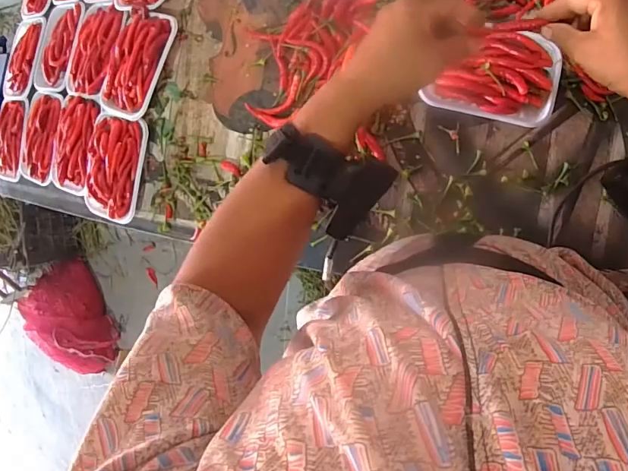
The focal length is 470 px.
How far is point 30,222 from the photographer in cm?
138.9

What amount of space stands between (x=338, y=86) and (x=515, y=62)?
0.19m

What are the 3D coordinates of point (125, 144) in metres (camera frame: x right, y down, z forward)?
(-0.240, -0.107, 0.543)

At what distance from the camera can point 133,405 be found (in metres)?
0.22

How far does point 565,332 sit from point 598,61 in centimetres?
19.8

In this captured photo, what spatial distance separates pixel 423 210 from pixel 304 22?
0.24 metres

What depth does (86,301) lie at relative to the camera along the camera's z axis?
1410 mm

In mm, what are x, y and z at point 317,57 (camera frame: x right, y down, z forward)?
(-3, -184, 464)

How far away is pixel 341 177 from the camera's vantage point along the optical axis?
344 mm

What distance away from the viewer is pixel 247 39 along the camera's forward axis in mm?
508

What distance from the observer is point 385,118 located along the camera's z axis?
0.46m

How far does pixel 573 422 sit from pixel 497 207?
1.029ft

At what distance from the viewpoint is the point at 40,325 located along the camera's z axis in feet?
4.42

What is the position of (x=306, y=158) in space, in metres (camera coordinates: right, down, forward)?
(-0.006, -0.053, 0.319)

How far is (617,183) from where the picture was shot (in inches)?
11.36

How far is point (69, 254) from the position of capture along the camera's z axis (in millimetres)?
1451
